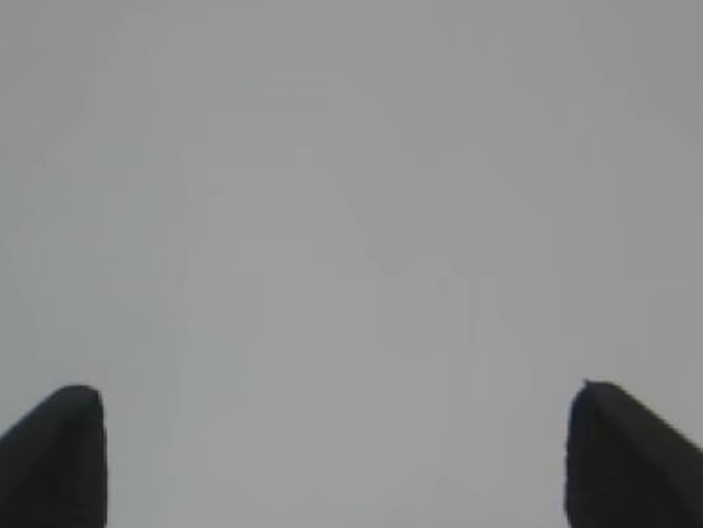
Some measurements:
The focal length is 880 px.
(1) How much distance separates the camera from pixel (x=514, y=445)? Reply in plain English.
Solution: 606 millimetres or so.
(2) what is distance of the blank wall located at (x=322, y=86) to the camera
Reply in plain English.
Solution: About 496 millimetres from the camera.
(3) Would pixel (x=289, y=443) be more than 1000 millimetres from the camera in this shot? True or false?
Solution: false
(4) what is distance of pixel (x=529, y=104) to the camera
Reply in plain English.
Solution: Somewhere near 532 millimetres.
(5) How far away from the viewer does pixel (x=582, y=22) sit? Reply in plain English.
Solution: 524 millimetres or so.
